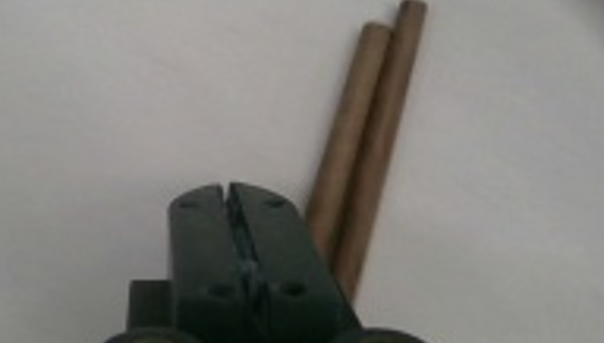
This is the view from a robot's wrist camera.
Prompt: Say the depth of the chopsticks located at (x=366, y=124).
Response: 11.2 centimetres.

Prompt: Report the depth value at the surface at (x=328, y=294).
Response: 7.9 centimetres.

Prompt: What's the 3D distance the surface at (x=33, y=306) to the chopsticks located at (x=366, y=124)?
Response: 6.2 centimetres.

